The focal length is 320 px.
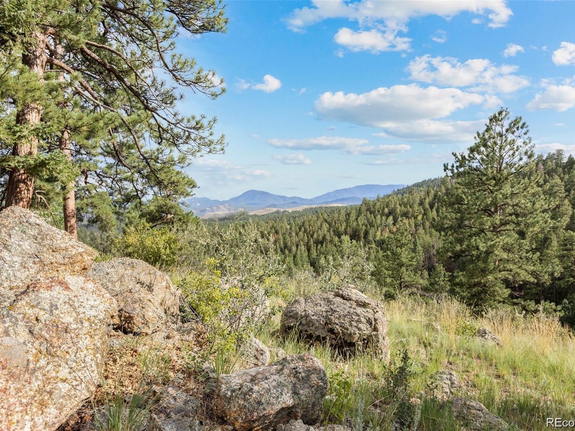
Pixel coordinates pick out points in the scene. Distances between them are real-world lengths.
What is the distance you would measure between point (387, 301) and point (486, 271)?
8.38 m

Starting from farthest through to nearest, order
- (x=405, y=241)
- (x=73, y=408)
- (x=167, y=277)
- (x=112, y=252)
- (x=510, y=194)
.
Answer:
(x=405, y=241) → (x=510, y=194) → (x=112, y=252) → (x=167, y=277) → (x=73, y=408)

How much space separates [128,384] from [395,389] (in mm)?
2462

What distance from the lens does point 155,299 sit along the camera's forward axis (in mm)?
4123

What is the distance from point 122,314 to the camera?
3.65m

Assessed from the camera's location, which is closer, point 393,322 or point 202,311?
point 202,311

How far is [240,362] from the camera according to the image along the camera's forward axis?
321cm

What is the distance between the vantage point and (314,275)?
9459mm

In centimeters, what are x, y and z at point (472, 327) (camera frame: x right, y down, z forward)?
(343, 208, 599)

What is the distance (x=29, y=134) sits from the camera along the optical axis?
18.5 ft

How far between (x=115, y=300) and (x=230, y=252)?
2828 millimetres

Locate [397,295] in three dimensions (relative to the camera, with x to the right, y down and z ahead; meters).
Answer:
(3.25, 2.36, 9.50)

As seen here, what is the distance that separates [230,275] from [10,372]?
2716 mm

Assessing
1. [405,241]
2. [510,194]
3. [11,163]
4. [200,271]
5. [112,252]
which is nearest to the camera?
[11,163]

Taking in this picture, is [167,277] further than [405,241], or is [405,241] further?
[405,241]

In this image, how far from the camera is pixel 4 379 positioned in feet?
6.09

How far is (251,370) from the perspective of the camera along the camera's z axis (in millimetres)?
2627

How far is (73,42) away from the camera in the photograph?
22.0ft

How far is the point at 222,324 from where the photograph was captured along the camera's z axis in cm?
359

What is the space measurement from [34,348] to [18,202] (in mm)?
5934

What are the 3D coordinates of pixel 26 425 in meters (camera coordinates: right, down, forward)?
(-1.49, 1.20, 1.84)

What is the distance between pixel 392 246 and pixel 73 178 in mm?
38786

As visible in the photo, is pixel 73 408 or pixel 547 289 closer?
pixel 73 408
